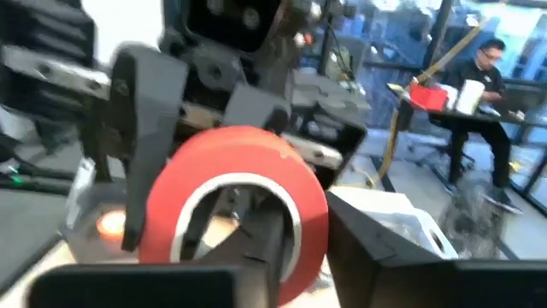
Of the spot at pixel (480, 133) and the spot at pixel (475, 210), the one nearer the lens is the spot at pixel (475, 210).
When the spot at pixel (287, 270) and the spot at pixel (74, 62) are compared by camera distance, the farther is the spot at pixel (74, 62).
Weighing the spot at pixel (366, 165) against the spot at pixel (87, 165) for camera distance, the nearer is the spot at pixel (87, 165).
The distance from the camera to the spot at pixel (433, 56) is 3.37 meters.
